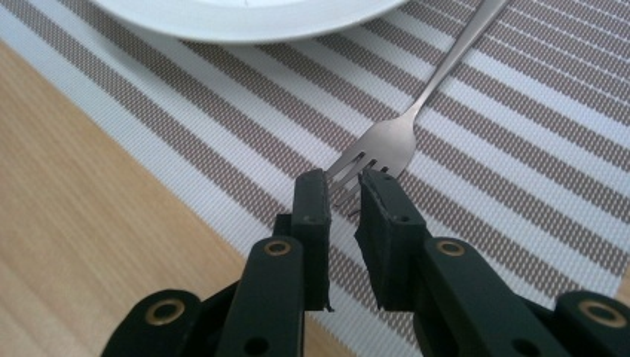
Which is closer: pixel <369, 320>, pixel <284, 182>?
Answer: pixel <369, 320>
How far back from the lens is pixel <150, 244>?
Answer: 13.3 centimeters
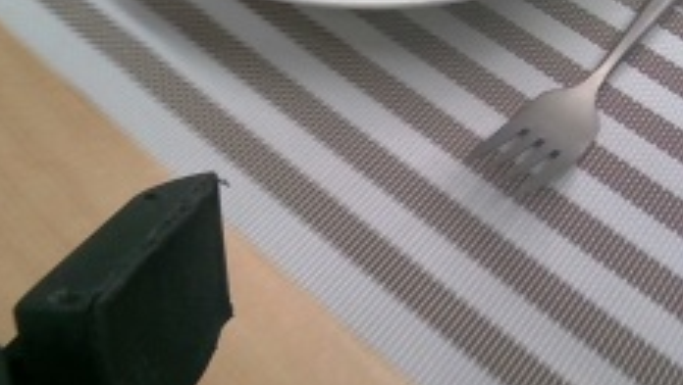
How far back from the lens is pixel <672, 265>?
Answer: 17.5 centimeters
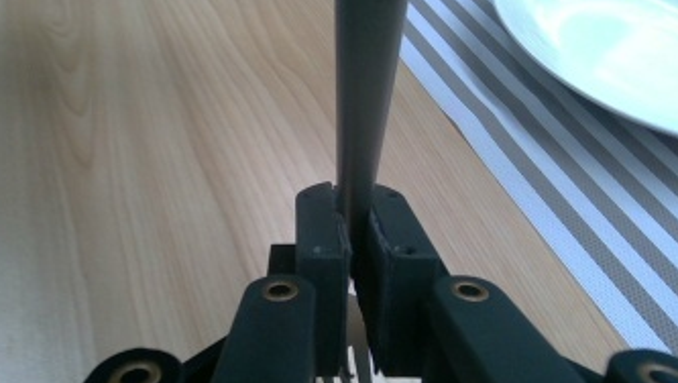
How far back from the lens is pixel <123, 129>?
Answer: 24.2 centimeters
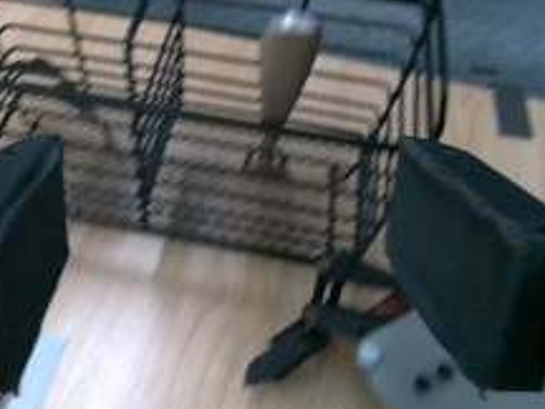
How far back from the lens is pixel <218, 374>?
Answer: 26.8 centimeters
